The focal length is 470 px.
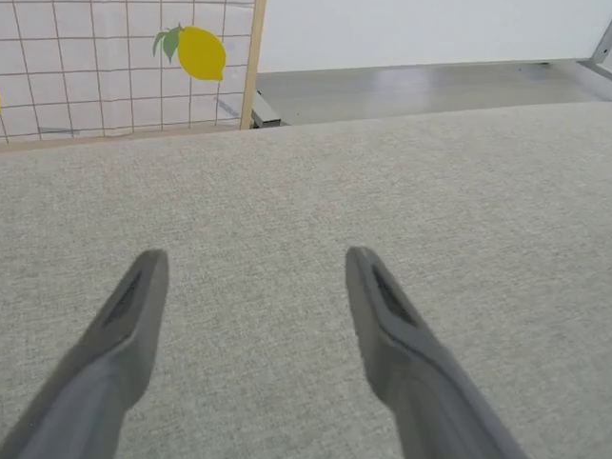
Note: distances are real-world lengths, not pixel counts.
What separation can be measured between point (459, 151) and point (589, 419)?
0.18 meters

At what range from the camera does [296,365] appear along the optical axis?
161mm

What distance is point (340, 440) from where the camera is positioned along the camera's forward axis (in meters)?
0.14

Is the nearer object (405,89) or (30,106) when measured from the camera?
(30,106)

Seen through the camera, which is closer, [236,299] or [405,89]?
[236,299]

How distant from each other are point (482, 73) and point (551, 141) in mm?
1152

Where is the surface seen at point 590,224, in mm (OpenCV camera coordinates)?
(149, -3, 269)

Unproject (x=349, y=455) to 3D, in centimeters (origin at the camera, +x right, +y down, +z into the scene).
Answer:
(1.3, 6.8, 14.2)

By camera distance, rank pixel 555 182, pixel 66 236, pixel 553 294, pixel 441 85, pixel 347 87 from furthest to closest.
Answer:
pixel 441 85 → pixel 347 87 → pixel 555 182 → pixel 553 294 → pixel 66 236

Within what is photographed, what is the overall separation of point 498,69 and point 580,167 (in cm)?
125.3

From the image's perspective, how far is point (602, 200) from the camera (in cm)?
29.2

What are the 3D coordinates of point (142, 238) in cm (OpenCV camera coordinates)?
(-7.0, 0.4, 19.3)

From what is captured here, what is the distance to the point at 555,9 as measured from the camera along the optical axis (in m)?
1.30

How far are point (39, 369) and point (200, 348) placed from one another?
5.2 cm

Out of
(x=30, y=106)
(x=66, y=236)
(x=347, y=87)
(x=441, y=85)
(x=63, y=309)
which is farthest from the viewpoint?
(x=441, y=85)

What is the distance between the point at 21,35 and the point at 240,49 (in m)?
0.32

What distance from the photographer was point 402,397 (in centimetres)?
8.6

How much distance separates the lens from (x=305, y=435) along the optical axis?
143mm

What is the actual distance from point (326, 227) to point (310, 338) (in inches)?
2.63

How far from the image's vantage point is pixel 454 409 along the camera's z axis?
3.04 inches

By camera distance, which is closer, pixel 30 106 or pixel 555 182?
pixel 555 182

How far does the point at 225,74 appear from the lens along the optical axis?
0.77m

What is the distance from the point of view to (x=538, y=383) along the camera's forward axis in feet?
0.59
